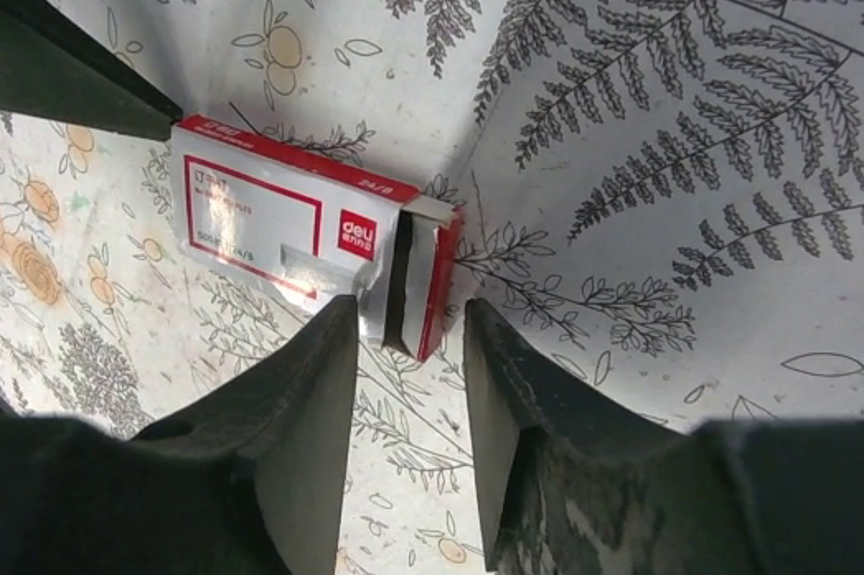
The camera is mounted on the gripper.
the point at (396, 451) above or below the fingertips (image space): below
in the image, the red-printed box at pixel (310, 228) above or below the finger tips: above
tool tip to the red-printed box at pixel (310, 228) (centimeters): 3.0
